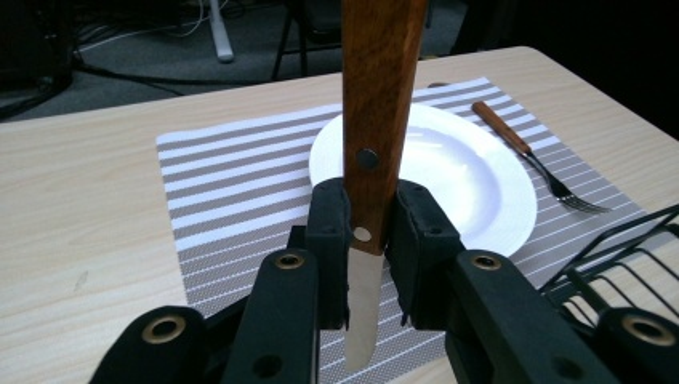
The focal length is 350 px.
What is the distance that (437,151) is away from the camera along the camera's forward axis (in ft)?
1.23

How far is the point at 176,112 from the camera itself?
400 millimetres

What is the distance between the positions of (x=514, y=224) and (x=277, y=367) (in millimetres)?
291

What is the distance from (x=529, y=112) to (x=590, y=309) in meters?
0.28

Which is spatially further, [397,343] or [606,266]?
[606,266]

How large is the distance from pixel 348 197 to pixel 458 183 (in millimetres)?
286

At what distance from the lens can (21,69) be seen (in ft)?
4.33

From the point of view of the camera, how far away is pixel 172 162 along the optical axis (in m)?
0.35

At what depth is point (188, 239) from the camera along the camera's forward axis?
29.3cm

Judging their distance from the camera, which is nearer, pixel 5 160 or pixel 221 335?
pixel 221 335

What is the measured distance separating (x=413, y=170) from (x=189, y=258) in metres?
0.23

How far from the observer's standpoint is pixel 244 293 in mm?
266

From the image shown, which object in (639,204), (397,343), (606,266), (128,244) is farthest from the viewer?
(639,204)

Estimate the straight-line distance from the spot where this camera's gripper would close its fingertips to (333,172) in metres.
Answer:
0.21

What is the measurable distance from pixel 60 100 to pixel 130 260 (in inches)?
60.12

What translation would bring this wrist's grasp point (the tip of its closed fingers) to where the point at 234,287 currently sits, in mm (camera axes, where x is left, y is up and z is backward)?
(91, -66, -155)

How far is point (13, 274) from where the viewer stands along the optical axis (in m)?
0.26

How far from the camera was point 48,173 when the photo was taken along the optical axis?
325mm

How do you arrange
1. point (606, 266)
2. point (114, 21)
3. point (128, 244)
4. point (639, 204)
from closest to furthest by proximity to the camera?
1. point (128, 244)
2. point (606, 266)
3. point (639, 204)
4. point (114, 21)

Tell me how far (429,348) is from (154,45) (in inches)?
77.16

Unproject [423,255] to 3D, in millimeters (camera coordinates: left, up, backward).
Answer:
(-19, -14, -77)

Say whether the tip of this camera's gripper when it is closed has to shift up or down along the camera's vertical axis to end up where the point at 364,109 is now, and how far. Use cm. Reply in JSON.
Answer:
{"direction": "up", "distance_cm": 2.6}

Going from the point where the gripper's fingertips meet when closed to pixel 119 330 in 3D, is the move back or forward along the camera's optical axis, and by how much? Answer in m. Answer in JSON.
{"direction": "forward", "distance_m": 0.127}

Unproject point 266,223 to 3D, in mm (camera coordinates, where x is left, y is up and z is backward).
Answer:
(65, -28, -310)

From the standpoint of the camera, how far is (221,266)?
27.9 centimetres

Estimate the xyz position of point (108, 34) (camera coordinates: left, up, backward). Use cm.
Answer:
(117.1, 80.0, -174.3)

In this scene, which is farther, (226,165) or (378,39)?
(226,165)
